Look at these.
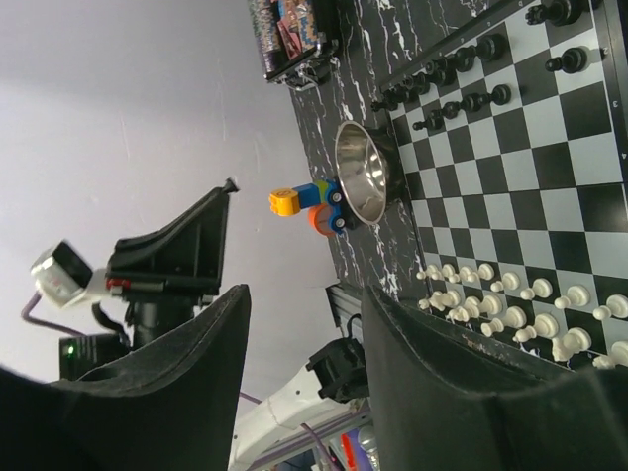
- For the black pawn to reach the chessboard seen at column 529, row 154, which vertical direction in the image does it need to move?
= down
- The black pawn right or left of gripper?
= right
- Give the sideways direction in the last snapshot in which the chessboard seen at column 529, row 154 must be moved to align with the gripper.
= left
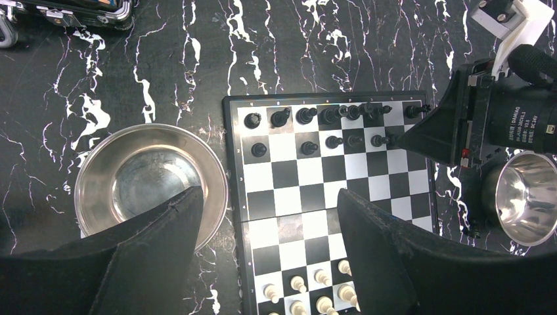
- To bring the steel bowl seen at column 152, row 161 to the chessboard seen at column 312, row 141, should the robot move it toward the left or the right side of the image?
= right
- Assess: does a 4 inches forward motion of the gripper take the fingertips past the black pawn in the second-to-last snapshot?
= No
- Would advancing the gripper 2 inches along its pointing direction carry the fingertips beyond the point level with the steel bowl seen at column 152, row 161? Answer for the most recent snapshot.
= No
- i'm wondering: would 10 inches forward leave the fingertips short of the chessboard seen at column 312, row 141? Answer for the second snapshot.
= No
